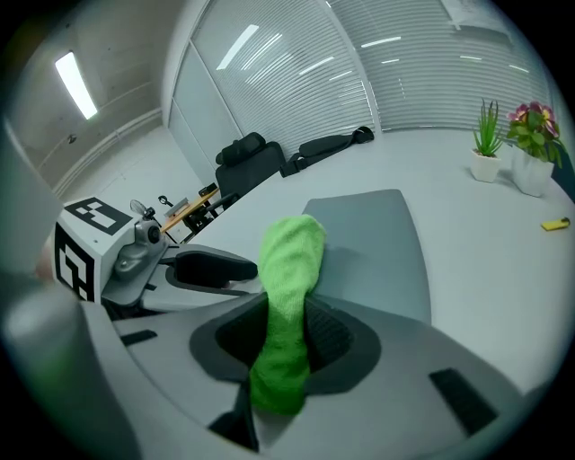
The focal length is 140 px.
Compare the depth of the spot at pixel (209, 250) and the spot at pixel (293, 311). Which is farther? the spot at pixel (209, 250)
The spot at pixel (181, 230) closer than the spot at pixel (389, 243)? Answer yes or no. no
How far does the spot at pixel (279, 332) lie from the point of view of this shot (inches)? 3.3 inches
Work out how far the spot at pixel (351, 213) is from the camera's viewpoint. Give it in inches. 6.5 inches
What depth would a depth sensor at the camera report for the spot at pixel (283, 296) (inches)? 3.6 inches
